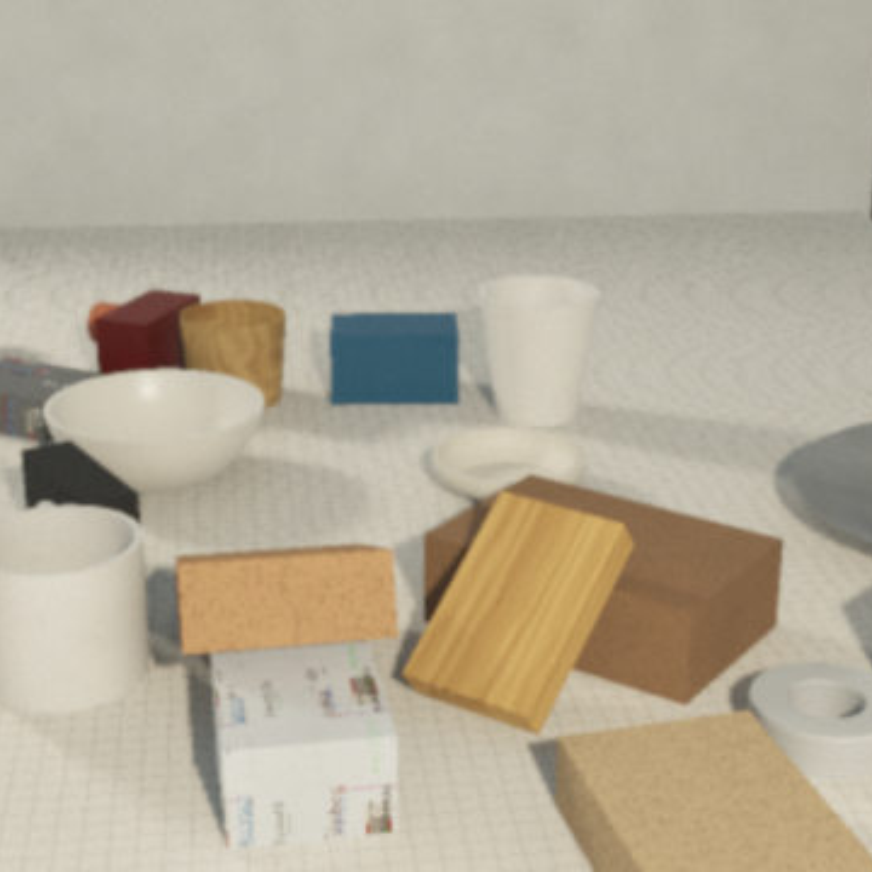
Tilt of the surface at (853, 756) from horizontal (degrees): 90
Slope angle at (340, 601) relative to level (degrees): 67
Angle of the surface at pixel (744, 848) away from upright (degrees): 90
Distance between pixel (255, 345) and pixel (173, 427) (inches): 3
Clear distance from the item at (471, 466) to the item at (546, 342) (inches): 2
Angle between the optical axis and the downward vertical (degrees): 69
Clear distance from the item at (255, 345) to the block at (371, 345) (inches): 1
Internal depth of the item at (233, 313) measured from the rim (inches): 2
